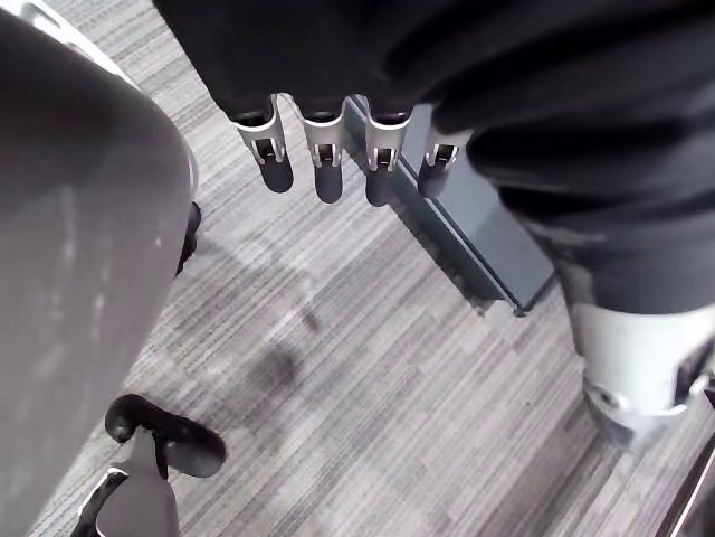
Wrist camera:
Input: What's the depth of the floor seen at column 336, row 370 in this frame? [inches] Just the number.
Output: 24.2
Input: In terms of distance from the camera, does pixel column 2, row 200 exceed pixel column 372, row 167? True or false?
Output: false
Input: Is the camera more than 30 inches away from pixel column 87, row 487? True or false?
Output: false
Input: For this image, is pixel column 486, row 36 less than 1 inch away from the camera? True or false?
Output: false
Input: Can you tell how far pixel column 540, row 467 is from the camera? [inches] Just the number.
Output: 28.9
